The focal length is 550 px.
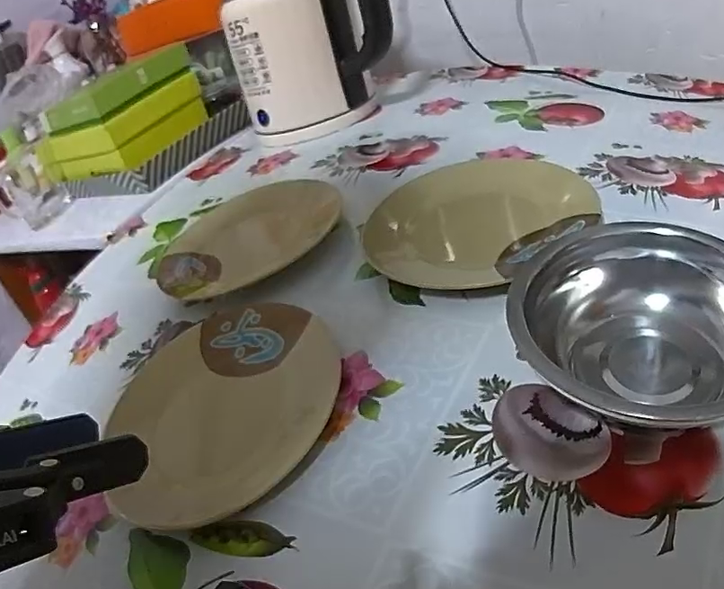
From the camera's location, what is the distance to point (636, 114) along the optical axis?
466 millimetres

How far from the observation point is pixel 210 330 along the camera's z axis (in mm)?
339

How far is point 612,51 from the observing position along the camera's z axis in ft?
2.131

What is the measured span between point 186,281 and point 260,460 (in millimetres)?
183

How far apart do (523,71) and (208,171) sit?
1.245ft

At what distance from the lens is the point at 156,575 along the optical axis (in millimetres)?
226

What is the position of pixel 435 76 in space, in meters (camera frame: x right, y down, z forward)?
(0.079, -0.284, 0.675)

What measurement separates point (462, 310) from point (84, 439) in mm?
205

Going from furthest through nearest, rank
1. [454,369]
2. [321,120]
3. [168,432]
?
1. [321,120]
2. [168,432]
3. [454,369]

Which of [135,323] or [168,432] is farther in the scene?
[135,323]

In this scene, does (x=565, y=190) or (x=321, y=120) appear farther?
(x=321, y=120)

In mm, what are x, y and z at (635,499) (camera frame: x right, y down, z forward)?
(105, 77, 184)

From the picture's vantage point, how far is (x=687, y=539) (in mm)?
163

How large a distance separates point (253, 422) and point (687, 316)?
8.87 inches

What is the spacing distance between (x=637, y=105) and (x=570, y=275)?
337mm

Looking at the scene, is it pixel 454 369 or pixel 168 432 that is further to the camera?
pixel 168 432

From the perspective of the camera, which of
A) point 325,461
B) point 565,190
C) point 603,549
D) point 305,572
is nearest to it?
point 603,549

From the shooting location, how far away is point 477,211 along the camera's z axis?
0.363 m

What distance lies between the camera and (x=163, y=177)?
0.650 meters

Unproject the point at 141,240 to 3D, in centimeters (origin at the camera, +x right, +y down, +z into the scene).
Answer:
(-22.1, -6.2, 52.3)

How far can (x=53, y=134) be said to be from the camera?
0.731 m

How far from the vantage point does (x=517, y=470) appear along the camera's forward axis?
0.694 feet

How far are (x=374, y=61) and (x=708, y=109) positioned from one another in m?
0.336
